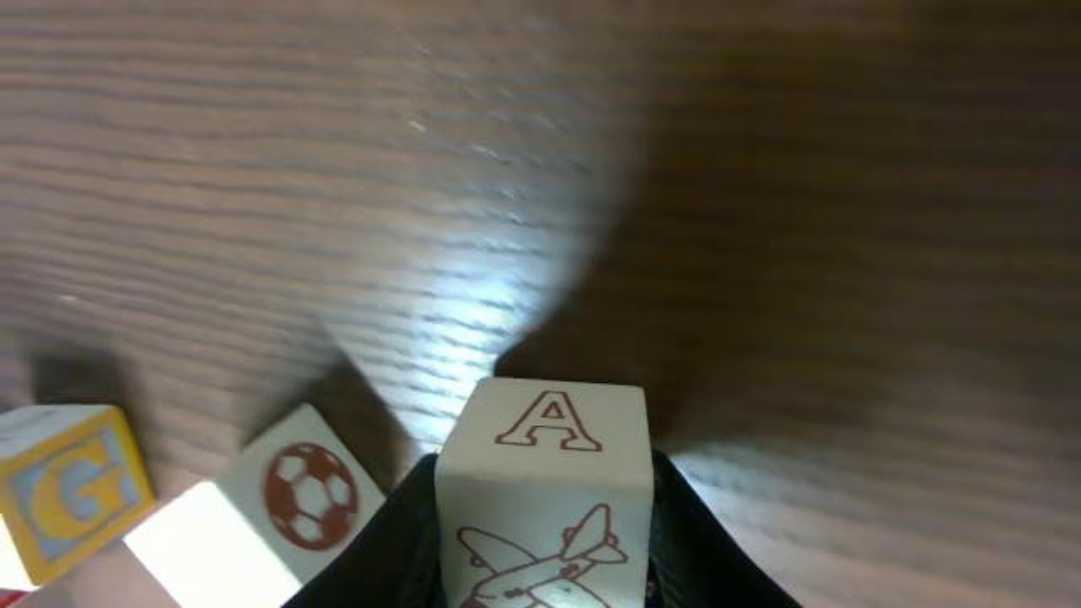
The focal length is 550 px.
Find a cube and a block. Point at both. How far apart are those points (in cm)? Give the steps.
Cube: pixel (254, 531), depth: about 9.4 cm
Block: pixel (546, 465), depth: about 7.8 cm
Gap across the image: about 5.3 cm
Depth gap = 9.4 - 7.8 = 1.6 cm
Total distance = sqrt(gap across the image^2 + depth gap^2) = sqrt(5.3^2 + 1.6^2) = 5.5 cm
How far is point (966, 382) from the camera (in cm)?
8.6
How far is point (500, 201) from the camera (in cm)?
9.6
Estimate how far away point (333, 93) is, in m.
0.10
